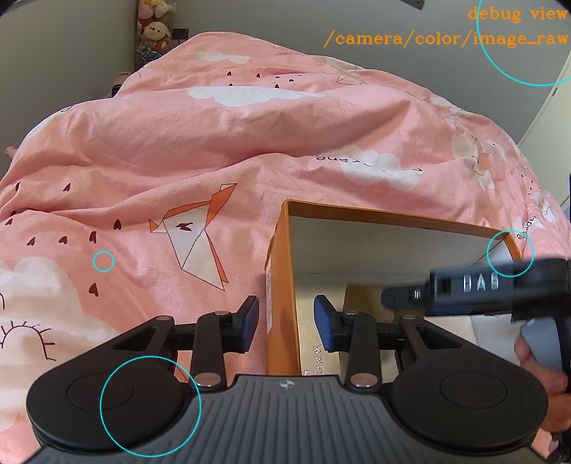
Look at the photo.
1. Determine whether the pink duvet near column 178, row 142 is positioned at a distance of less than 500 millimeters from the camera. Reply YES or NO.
YES
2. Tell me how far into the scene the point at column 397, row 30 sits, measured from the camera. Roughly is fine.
Roughly 1274 millimeters
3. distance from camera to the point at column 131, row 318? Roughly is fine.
Roughly 195 millimeters
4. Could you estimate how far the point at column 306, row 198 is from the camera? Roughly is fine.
Roughly 335 millimeters
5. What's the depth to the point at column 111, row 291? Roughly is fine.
Roughly 199 millimeters
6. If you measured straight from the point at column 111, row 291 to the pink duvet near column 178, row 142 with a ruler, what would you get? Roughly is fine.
Roughly 199 millimeters
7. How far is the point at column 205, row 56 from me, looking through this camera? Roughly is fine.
Roughly 566 millimeters
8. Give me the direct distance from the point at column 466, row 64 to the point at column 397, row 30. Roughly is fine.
Roughly 603 millimeters
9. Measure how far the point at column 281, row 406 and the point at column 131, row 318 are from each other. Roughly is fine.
Roughly 198 millimeters
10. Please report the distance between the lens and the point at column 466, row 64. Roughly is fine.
Roughly 1319 millimeters
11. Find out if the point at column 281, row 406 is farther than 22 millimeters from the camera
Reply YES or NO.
YES
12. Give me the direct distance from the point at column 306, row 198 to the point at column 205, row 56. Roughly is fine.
Roughly 547 millimeters
